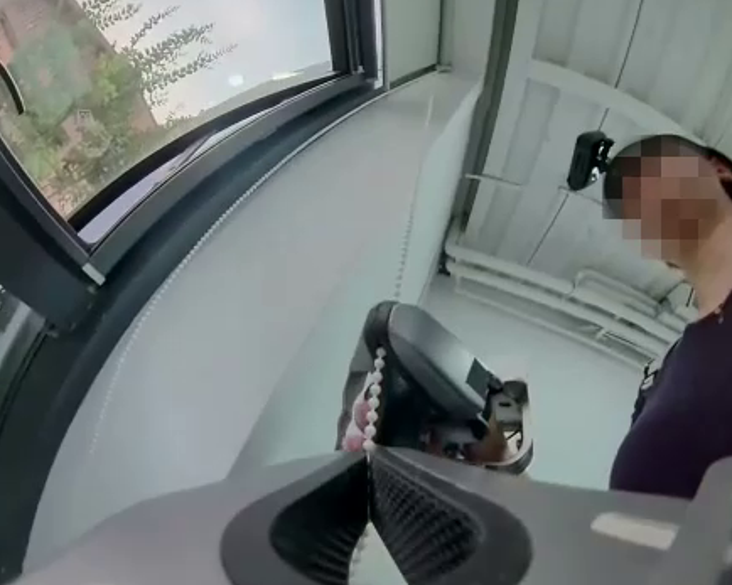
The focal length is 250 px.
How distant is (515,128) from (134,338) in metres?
1.705

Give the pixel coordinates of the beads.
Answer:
(371, 397)

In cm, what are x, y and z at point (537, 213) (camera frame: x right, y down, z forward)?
(122.1, -60.0, 162.4)

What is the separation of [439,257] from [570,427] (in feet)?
5.482

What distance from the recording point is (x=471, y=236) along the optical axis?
1836mm

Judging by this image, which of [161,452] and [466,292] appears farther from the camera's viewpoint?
[466,292]

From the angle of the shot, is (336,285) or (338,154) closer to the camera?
(336,285)

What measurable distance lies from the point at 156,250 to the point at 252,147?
23.8cm

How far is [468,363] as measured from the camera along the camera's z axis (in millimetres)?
126

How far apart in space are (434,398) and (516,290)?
2.016m

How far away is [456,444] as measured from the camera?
150mm

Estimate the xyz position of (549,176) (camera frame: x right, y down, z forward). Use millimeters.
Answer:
(1171, -787, 1400)

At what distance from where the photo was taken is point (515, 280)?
1.806m

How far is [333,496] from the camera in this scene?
0.071 metres

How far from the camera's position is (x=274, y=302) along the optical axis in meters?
0.250

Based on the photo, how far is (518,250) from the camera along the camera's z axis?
191.7cm

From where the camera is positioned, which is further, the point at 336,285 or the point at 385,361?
the point at 336,285

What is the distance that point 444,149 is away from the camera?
58.8 centimetres
